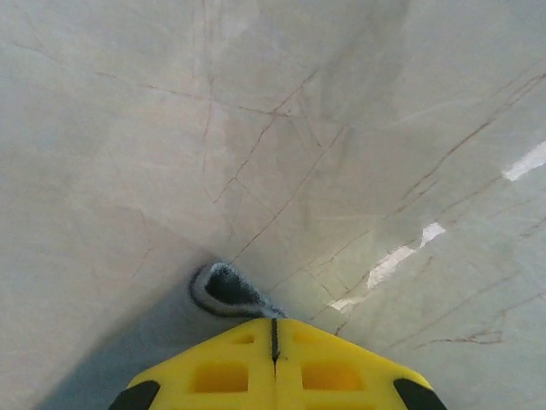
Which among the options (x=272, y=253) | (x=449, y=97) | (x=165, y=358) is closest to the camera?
(x=449, y=97)

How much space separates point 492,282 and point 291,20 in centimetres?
7.6

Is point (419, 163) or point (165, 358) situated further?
point (165, 358)

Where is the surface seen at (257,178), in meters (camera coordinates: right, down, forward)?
(-0.004, -0.006, 0.087)

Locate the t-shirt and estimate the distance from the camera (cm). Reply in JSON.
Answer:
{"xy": [223, 288], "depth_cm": 10.2}

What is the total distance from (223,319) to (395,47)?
3.19 inches

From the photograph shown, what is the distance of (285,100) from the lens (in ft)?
0.259

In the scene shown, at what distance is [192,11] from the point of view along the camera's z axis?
0.242 feet

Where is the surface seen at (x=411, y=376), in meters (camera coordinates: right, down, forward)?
(0.024, 0.029, 0.064)

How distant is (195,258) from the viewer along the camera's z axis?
9.9 cm

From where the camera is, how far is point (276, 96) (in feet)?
0.258

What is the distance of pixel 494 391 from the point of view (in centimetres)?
10.5

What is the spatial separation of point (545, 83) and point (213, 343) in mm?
83

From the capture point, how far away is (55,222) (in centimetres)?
10.0

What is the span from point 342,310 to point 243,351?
1.39 inches

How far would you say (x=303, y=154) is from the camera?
0.273ft

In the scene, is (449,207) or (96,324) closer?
(449,207)

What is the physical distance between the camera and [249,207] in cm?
9.0
